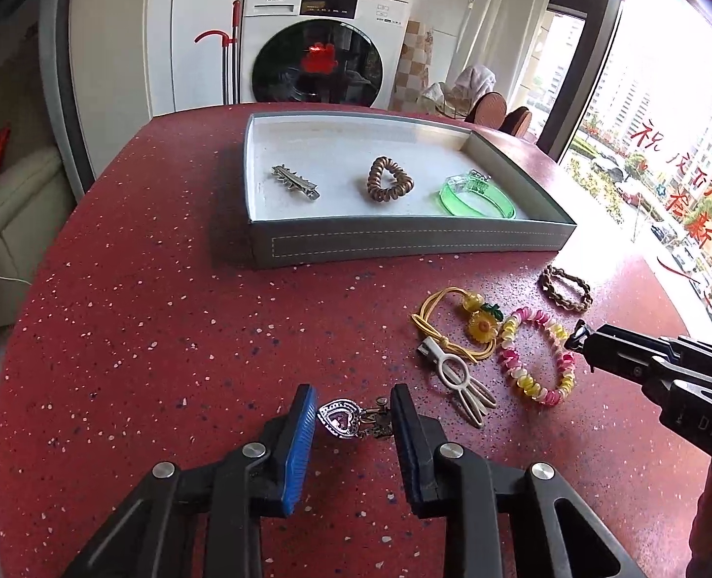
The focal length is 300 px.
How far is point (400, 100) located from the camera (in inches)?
45.32

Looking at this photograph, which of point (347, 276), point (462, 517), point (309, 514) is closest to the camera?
point (462, 517)

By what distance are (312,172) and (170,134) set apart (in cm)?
24.4

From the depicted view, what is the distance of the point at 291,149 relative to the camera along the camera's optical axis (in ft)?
0.96

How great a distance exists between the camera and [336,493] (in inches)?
4.26

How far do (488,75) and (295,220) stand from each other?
42.22 inches

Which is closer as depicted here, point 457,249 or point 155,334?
point 155,334

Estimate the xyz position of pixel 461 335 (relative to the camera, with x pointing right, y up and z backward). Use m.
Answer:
(0.063, -0.027, -0.173)

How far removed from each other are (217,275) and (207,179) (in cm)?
13.0

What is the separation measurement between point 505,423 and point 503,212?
20.8 centimetres

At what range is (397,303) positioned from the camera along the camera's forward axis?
0.18m

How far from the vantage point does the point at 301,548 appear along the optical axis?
89mm

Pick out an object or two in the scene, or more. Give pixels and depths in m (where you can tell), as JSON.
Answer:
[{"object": "brown coil tie", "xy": [389, 180]}, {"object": "sofa", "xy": [5, 215]}, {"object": "green bangle", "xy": [478, 202]}, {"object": "grey tray", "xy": [399, 247], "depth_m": 0.199}, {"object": "window", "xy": [670, 151]}, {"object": "silver heart pendant", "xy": [340, 418], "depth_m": 0.126}]

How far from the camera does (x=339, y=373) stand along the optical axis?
147 mm

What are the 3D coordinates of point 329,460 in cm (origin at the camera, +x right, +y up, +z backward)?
(-1.2, -7.5, -11.8)

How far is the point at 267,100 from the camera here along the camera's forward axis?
3.214 ft

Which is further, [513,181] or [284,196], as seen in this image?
[513,181]

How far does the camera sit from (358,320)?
169 millimetres
